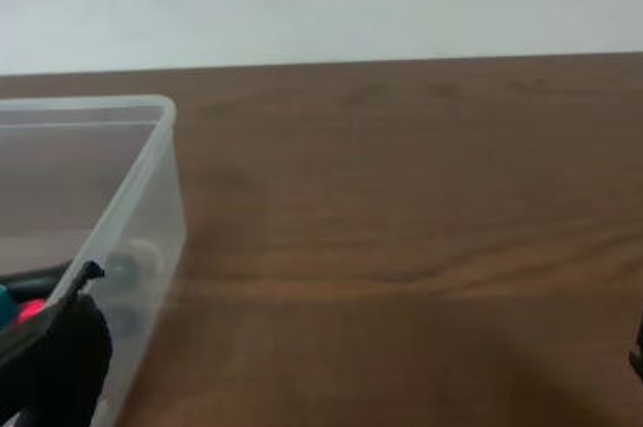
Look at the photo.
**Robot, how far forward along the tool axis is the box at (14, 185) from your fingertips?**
24.0 centimetres forward.

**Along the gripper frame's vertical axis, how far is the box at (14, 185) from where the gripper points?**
10.6 centimetres down.

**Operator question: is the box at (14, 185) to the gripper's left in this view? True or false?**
True

